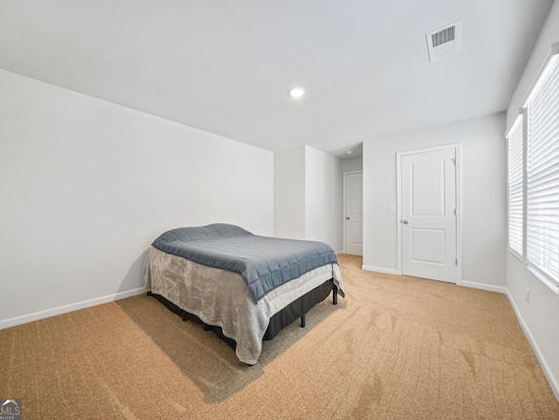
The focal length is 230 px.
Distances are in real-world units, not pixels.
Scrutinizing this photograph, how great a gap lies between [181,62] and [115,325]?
8.39ft

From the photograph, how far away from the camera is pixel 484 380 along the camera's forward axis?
155 centimetres

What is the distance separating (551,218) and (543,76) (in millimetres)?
1065

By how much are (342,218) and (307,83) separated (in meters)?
4.07

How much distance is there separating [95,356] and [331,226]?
463 cm

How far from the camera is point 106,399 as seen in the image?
1.32m

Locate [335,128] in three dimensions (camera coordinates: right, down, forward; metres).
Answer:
(0.89, -1.31, 3.69)

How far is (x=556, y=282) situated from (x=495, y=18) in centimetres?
181

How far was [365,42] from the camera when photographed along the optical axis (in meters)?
1.82

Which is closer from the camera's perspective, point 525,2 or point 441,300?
point 525,2

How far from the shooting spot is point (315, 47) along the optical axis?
1869 millimetres

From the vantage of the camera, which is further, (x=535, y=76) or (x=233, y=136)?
(x=233, y=136)

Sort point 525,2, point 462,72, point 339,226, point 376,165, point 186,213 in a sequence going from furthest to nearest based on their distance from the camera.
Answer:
point 339,226 → point 376,165 → point 186,213 → point 462,72 → point 525,2

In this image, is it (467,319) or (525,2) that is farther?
(467,319)

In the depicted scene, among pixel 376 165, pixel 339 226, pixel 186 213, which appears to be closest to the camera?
pixel 186 213

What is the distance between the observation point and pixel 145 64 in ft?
6.71

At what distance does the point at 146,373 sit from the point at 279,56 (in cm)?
264

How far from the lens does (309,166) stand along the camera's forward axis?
4748mm

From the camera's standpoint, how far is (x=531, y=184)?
204 centimetres

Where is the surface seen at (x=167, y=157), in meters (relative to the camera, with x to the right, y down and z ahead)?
(-1.64, -0.76, 3.28)

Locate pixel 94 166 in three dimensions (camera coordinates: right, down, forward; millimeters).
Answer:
(-2176, -509, 2613)

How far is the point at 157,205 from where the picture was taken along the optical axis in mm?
3184

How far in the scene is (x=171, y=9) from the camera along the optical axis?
58.6 inches
